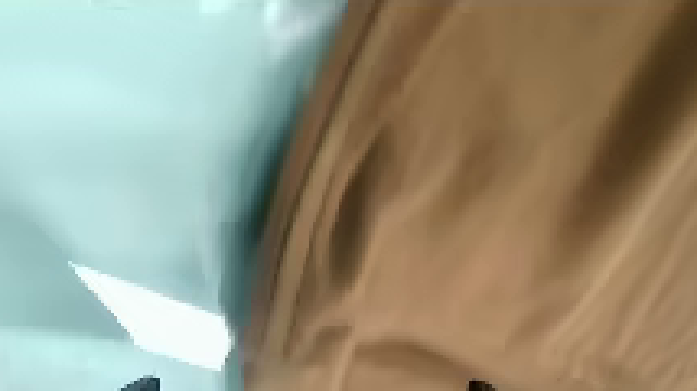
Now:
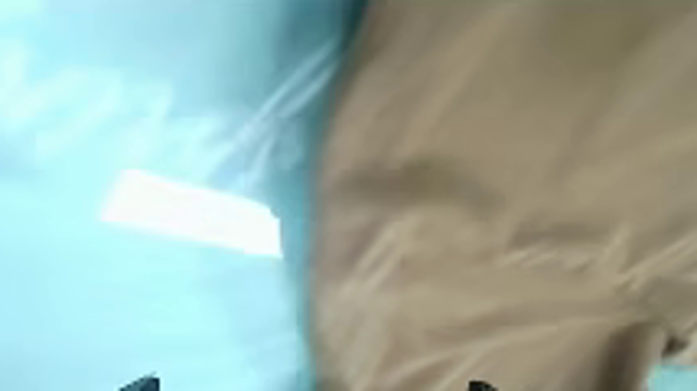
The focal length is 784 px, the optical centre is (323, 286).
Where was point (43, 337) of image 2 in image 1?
[19, 272]
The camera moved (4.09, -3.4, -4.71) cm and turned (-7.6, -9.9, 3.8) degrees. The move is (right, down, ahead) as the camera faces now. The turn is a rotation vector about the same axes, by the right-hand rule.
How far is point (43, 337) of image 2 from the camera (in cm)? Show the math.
Same point in image 1: (19, 272)
Lens distortion: small
Without the rotation = (19, 272) rotated by (7.6, 9.9, -3.8) degrees = (161, 185)
Parallax in y = 185 - 337 = -152 px
Pixels from centre = 185 - 286 = -101 px
Depth = (focal length * move down - pixels from centre * move ahead) / parallax = (784 * (-3.4) - (-101) * (-4.71)) / (-152) = (-2665.6 - 475.71) / (-152) = -3141.31 / (-152) = 20.7 cm
